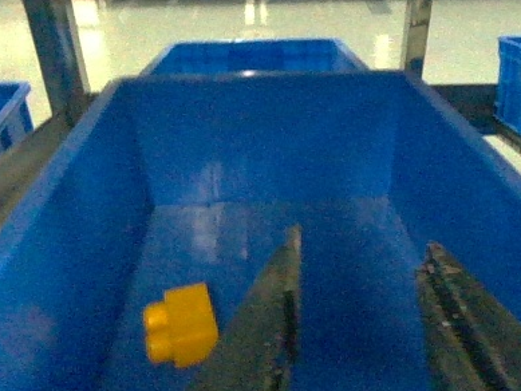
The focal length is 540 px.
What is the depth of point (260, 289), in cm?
8.6
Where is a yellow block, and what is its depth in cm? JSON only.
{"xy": [178, 327], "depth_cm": 44.3}
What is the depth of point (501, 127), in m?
1.089
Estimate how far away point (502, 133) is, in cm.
109.2
